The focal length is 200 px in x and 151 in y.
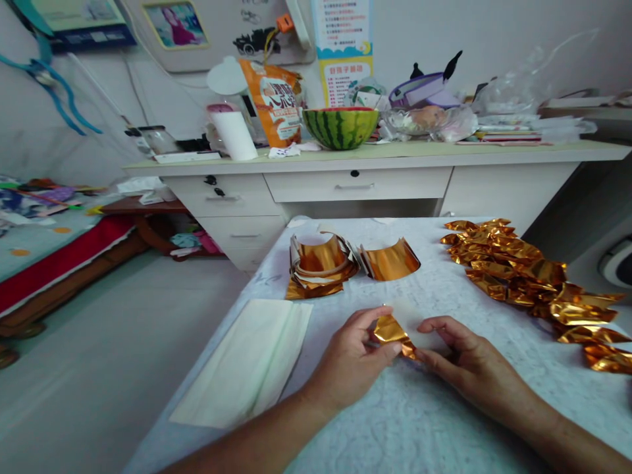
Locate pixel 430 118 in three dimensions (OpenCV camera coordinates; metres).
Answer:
(0.308, -0.426, 0.496)

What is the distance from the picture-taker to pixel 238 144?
1.782 ft

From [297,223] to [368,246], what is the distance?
0.252 meters

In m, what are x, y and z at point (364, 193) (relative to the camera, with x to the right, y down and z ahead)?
(0.140, -0.168, 0.570)

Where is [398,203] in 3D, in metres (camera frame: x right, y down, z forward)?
(0.438, -0.238, 1.022)

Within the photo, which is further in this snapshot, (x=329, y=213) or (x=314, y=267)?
(x=329, y=213)

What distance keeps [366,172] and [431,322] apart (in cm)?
46.7

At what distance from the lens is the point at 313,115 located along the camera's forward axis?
49.0cm

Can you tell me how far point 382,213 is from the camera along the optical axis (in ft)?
3.455

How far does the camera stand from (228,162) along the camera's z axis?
0.594 meters

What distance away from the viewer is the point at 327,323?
1.097 feet

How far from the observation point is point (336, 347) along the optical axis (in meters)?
0.231

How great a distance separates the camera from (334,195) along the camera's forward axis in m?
0.590

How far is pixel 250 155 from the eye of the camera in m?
0.568

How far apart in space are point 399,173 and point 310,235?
0.319 m

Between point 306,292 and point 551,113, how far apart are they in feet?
3.425

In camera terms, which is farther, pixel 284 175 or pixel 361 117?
pixel 284 175

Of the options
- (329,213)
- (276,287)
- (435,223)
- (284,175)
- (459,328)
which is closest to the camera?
(459,328)

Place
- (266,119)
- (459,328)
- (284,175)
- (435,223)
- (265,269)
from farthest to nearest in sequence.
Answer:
(266,119) → (284,175) → (435,223) → (265,269) → (459,328)

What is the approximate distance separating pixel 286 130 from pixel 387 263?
25.94 inches

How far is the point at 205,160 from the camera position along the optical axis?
0.605 meters

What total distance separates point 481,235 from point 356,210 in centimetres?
71.4

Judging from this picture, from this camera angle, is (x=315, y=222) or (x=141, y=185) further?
(x=141, y=185)
